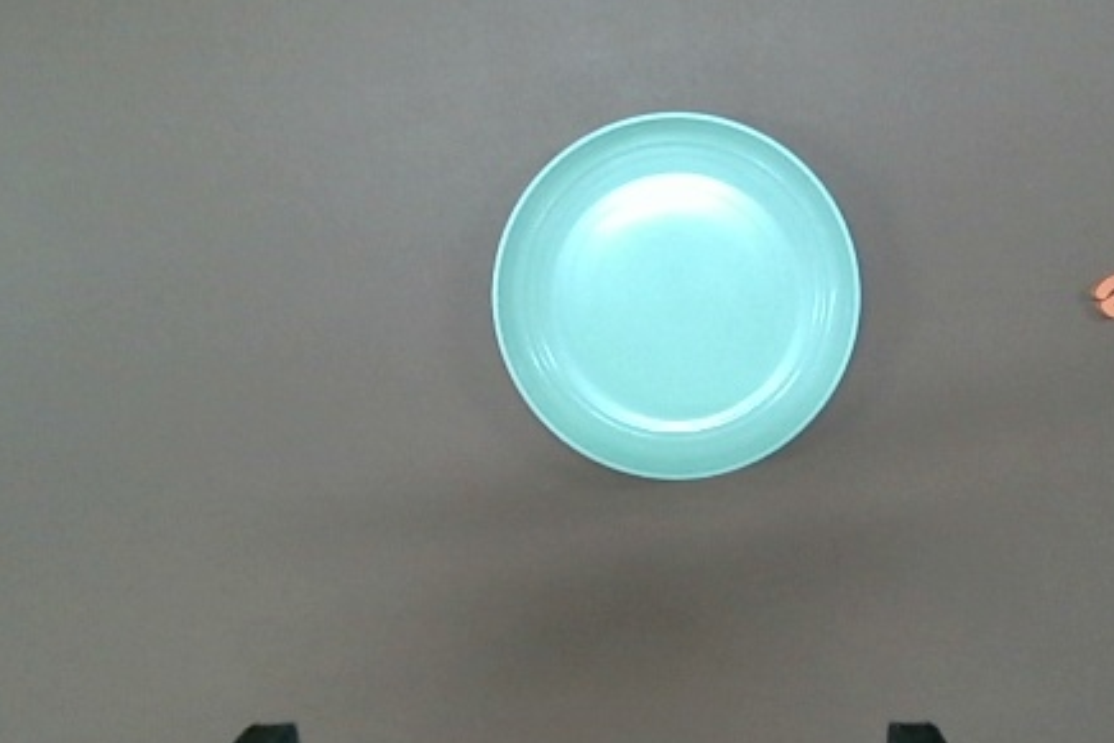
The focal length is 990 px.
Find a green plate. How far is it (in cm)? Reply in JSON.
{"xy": [678, 282], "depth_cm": 55.2}
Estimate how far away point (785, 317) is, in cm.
55.4
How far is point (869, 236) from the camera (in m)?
0.555
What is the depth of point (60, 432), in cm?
56.5
